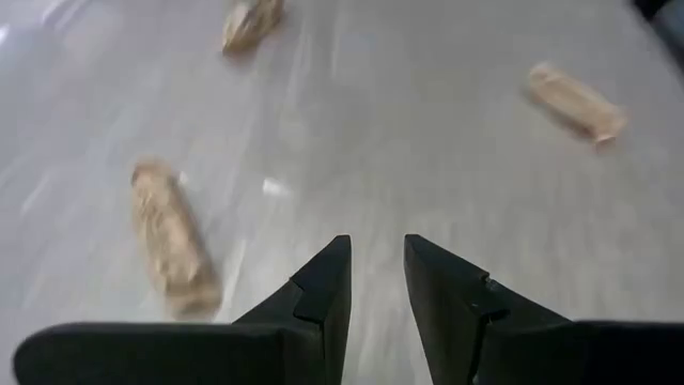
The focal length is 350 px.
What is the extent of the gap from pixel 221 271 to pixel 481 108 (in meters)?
0.22

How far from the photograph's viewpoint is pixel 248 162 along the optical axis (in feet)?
0.68

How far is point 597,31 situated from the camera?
0.35 m

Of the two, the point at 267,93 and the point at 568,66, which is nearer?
the point at 267,93

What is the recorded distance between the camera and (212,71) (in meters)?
0.24

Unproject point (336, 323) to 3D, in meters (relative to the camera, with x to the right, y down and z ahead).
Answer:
(-0.002, 0.027, 0.073)

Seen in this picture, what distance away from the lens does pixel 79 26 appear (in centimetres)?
24.7

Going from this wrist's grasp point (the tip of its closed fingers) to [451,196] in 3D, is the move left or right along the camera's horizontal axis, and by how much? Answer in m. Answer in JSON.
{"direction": "right", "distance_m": 0.056}

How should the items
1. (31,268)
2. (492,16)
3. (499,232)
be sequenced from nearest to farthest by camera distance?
1. (31,268)
2. (499,232)
3. (492,16)

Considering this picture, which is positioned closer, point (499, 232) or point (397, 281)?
point (397, 281)

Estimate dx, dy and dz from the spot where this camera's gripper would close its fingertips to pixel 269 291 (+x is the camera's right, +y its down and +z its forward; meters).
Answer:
(-0.046, 0.027, 0.059)

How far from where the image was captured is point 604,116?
0.810 feet

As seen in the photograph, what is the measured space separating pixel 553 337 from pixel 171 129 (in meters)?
0.22

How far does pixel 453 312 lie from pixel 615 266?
19.7 cm

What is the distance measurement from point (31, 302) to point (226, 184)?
99mm

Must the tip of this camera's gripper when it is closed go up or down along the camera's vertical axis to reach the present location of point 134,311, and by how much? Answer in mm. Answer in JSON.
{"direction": "down", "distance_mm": 33}

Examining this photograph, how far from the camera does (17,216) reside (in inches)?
6.64

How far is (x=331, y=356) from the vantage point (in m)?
0.07

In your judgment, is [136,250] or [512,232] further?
[512,232]

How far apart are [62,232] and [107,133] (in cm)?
6.5

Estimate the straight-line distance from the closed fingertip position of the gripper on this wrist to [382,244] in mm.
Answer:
82

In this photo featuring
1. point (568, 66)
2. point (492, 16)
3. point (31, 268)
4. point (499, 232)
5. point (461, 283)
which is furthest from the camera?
point (492, 16)

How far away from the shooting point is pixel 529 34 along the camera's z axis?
1.090 ft

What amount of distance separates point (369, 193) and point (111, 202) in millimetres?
140

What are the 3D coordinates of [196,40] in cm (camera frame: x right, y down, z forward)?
(-11.1, -11.7, 25.7)

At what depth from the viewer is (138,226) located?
6.70 inches

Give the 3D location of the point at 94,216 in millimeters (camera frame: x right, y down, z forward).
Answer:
(-127, 10, 174)
